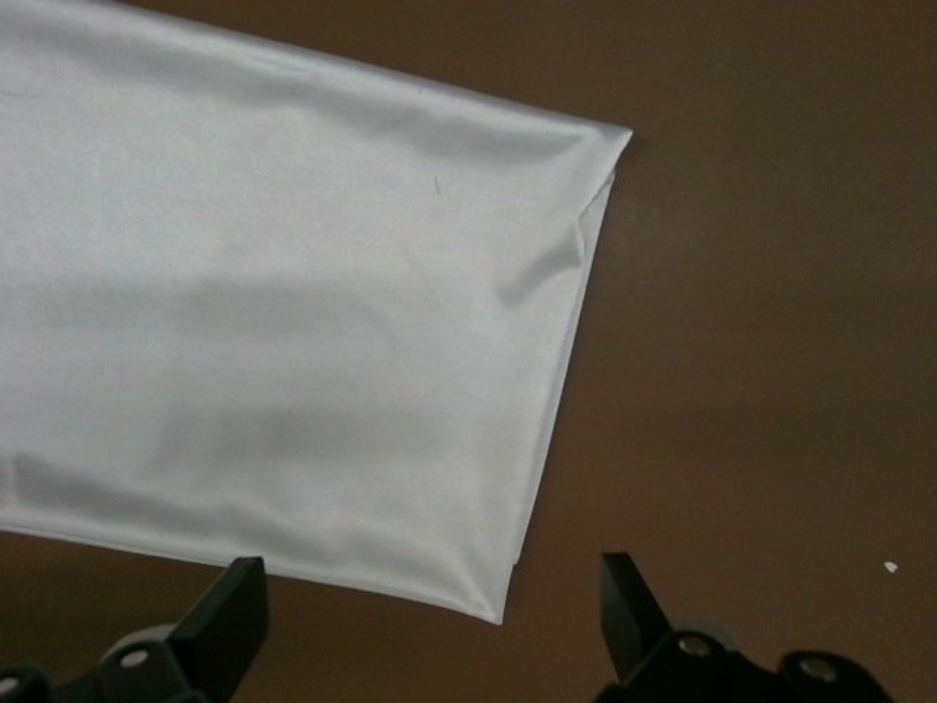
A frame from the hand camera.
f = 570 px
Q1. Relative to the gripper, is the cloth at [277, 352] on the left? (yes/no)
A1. yes

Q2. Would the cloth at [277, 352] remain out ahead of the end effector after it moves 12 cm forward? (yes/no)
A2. yes

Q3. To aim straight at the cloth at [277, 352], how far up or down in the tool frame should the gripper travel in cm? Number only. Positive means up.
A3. 3.5

